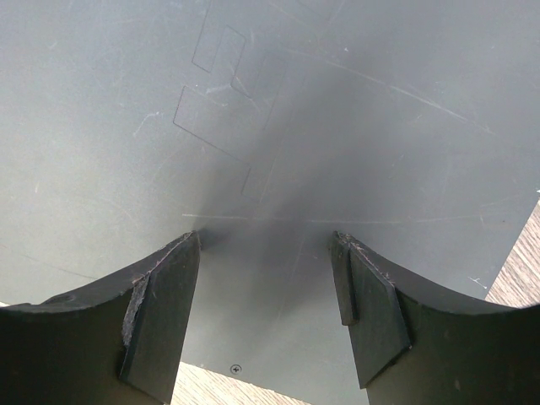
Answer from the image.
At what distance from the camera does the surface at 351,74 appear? Around 5.5 inches.
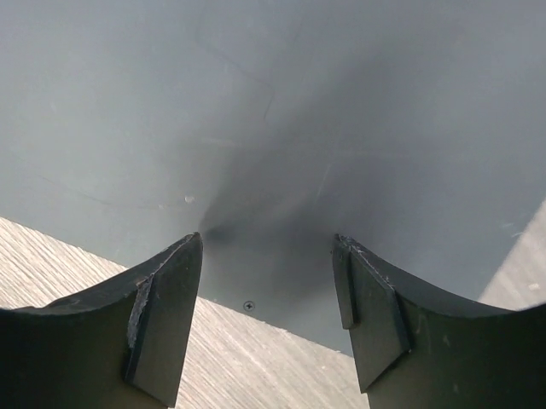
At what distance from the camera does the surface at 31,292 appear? Around 8.7 inches.
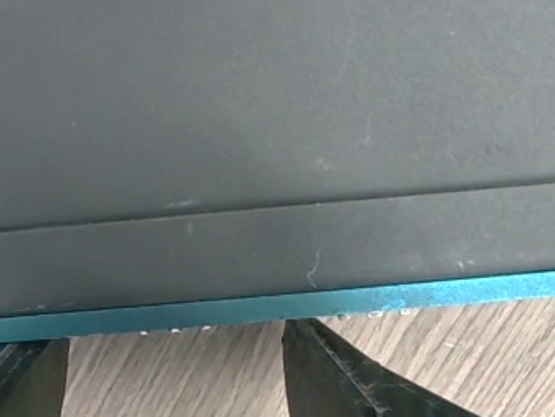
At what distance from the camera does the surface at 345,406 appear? Around 3.8 inches.
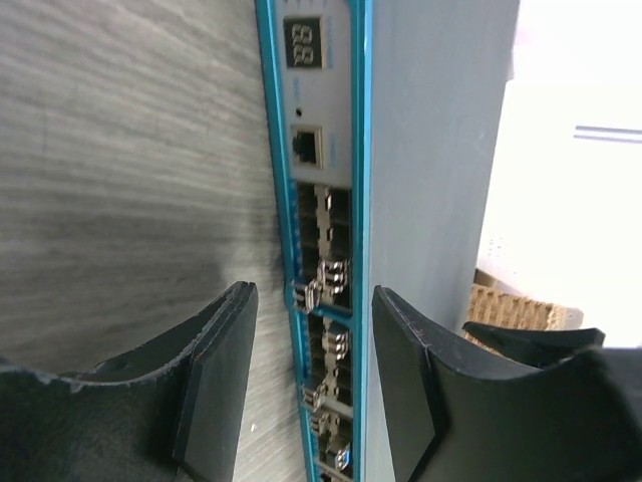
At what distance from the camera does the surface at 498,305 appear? Around 23.6 inches.
